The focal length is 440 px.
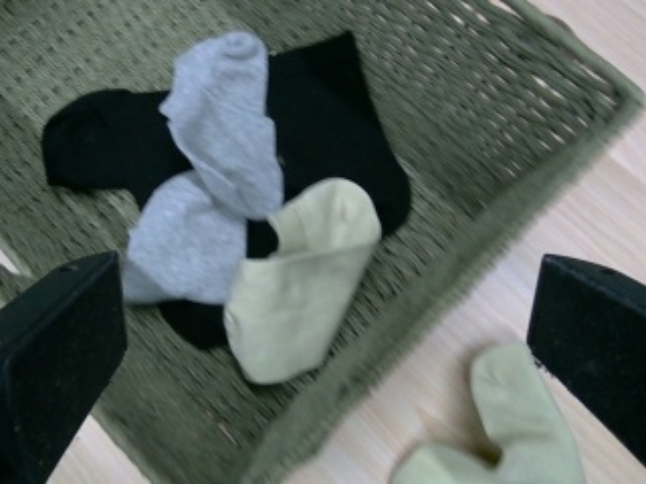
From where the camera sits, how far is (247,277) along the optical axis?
241 millimetres

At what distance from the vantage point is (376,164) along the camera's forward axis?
0.299 metres

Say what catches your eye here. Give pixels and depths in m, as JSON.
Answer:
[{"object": "black sock", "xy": [334, 130], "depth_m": 0.303}, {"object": "loose cream sock", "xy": [513, 424], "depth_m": 0.269}, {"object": "grey sock", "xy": [223, 122], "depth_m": 0.285}]

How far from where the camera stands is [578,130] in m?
0.226

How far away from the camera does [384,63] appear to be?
1.005 feet

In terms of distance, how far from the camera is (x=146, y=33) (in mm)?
320

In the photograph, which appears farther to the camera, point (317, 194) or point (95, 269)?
point (317, 194)

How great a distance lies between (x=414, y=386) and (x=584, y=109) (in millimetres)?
184

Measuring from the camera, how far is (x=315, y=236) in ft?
0.894

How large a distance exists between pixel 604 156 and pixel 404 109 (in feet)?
0.468

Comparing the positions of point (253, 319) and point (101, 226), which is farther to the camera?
point (101, 226)

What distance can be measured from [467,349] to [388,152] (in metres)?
0.142

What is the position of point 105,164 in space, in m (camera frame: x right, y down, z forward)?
(-0.149, -0.054, 0.289)

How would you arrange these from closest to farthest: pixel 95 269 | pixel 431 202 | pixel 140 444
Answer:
pixel 95 269
pixel 140 444
pixel 431 202

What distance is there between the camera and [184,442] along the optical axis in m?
0.212

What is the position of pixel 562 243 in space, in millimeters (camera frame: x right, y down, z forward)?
(161, 1, 310)

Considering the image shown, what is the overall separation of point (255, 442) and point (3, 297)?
0.170m

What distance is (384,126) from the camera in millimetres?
312
